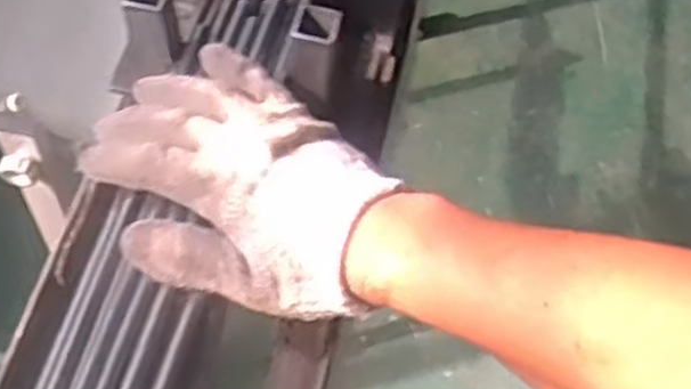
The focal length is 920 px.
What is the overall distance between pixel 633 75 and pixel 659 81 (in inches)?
2.07

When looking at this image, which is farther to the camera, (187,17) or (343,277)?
(187,17)

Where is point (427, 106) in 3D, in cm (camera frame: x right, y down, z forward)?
(15.7, -17.2, 178.8)

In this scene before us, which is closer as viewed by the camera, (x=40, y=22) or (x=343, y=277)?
(x=343, y=277)

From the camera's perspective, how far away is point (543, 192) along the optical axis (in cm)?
172.3

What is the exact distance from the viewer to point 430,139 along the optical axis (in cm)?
174.4

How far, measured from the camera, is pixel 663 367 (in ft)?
1.264

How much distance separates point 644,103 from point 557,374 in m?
1.527

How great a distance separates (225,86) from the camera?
53.1 centimetres

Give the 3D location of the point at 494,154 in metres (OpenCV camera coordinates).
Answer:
(0.280, -0.077, 1.753)

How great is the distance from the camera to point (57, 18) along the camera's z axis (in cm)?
95.7

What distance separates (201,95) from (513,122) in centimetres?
134.5

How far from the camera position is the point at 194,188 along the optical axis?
491 mm

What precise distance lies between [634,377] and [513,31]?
5.068 feet

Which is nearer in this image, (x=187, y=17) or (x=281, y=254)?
(x=281, y=254)

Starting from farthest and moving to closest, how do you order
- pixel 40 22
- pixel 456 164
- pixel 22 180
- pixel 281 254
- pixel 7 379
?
1. pixel 456 164
2. pixel 40 22
3. pixel 22 180
4. pixel 7 379
5. pixel 281 254

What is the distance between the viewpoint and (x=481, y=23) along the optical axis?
1.864 m

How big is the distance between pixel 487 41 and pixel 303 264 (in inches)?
58.16

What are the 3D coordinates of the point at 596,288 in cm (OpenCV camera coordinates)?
(10.9, 4.0, 41.2)

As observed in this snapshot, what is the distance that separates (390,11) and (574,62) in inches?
51.65

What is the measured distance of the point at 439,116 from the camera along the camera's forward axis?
1.779 metres

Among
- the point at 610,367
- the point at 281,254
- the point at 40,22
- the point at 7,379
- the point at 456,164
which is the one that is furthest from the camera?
the point at 456,164

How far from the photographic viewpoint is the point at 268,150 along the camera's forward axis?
1.613 ft
